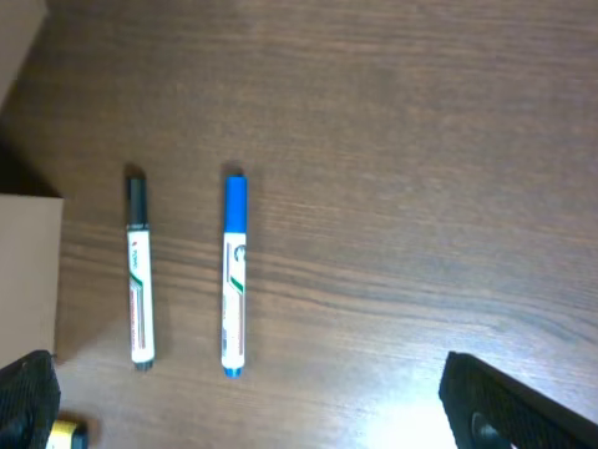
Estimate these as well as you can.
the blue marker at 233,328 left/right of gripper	Left.
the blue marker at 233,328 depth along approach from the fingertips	15 centimeters.
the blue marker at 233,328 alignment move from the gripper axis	1 centimeter to the left / 11 centimeters down.
